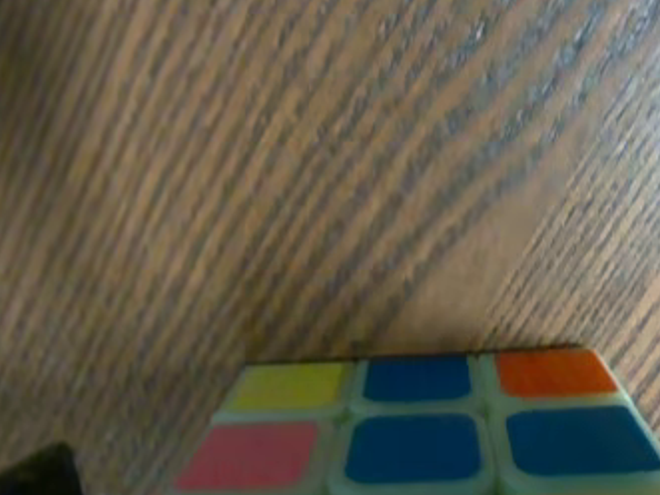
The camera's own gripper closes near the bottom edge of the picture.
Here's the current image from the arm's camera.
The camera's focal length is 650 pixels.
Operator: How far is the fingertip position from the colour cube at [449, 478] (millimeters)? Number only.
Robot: 28
